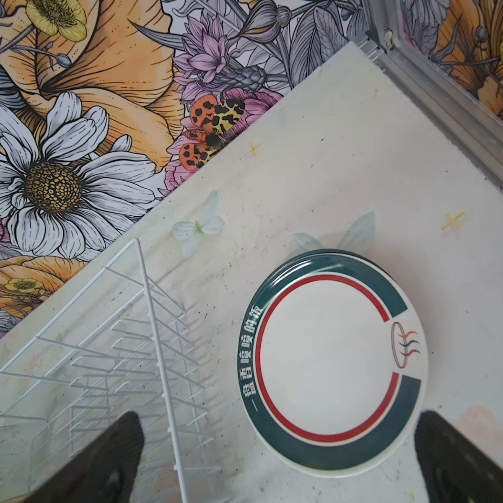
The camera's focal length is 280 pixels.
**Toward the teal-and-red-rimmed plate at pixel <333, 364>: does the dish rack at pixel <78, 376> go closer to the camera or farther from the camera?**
closer

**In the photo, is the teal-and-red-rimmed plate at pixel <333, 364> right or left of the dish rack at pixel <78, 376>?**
right

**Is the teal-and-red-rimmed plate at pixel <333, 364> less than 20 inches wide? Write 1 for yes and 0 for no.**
1

